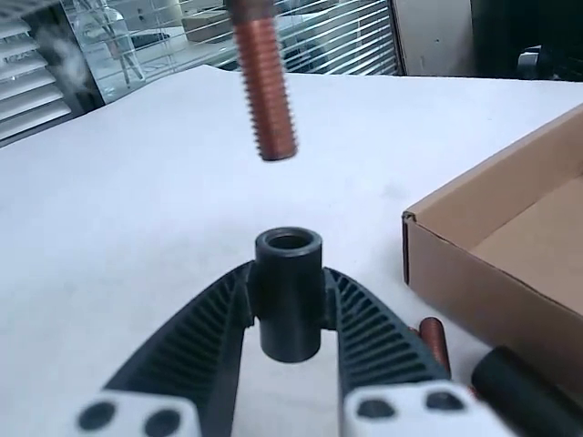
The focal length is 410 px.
the spot at pixel (305, 127) depth from viewpoint: 399 mm
real distance the spot at pixel (345, 259) to the spot at pixel (516, 225): 100 mm
camera-to-spot at pixel (516, 225) distance: 236 mm
distant one of the spot at pixel (345, 259), the spot at pixel (168, 360): the spot at pixel (345, 259)
further back: the spot at pixel (345, 330) or the spot at pixel (347, 249): the spot at pixel (347, 249)
